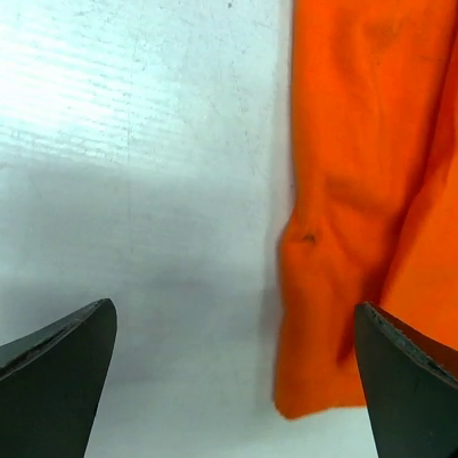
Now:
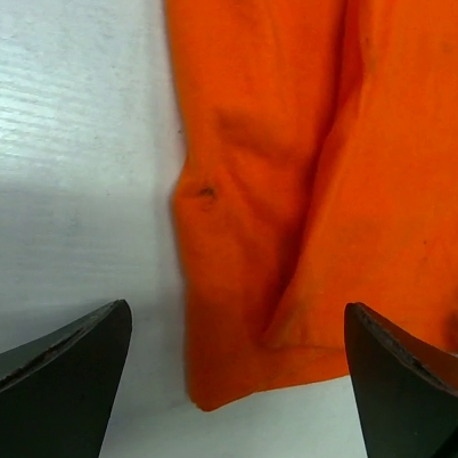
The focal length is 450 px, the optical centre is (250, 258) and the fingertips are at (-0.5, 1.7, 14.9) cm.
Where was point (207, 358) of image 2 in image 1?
[295, 376]
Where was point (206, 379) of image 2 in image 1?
[292, 392]
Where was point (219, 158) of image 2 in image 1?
[321, 211]
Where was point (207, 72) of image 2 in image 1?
[321, 143]
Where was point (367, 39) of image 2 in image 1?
out of view
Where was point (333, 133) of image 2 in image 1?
[421, 193]
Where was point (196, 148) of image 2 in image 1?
[304, 202]
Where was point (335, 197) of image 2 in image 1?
[417, 248]
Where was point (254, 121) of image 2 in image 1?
[355, 182]
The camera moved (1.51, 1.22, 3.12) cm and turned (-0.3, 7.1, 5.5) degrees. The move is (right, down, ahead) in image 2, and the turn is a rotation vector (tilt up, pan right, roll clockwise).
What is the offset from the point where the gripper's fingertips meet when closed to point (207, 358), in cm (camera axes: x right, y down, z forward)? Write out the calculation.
In image 1: (295, 376)
Lens distortion: small
With the camera's turn undone = (295, 376) rotated by (0.3, -7.1, -5.5) degrees = (250, 371)
Parallax in x = 250 - 207 = 43 px
Pixels from centre = 250 - 250 = 0 px
Depth = (focal length * move right - pixels from centre * move ahead) / parallax = (450 * 1.51 - 0 * 3.12) / 43 = (679.5 - 0) / 43 = 679.5 / 43 = 15.8 cm
Right of the camera = (x - centre x) * depth / focal length = (207 - 250) * 15.8 / 450 = -1.5 cm
Down from the camera = (y - centre y) * depth / focal length = (358 - 258) * 15.8 / 450 = 3.5 cm
From the fingertips = (right, down, depth) - fingertips = (-1.5, 3.5, 15.8) - (-0.5, 1.7, 14.9) = (-1.0, 1.8, 0.9) cm
Between the fingers? no
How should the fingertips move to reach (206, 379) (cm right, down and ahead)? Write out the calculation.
In image 1: (292, 392)
Lens distortion: small
With the camera's turn undone = (292, 392) rotated by (0.3, -7.1, -5.5) degrees = (249, 387)
Parallax in x = 249 - 206 = 43 px
Pixels from centre = 249 - 250 = -1 px
Depth = (focal length * move right - pixels from centre * move ahead) / parallax = (450 * 1.51 - (-1) * 3.12) / 43 = (679.5 - (-3.12)) / 43 = 682.62 / 43 = 15.9 cm
Right of the camera = (x - centre x) * depth / focal length = (206 - 250) * 15.9 / 450 = -1.6 cm
Down from the camera = (y - centre y) * depth / focal length = (379 - 258) * 15.9 / 450 = 4.3 cm
From the fingertips = (right, down, depth) - fingertips = (-1.6, 4.3, 15.9) - (-0.5, 1.7, 14.9) = (-1.1, 2.6, 1.0) cm
Between the fingers? no
